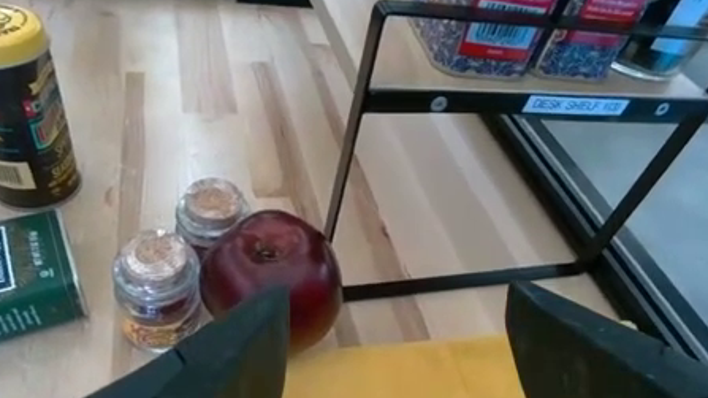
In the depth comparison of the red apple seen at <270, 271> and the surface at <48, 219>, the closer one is the red apple seen at <270, 271>.
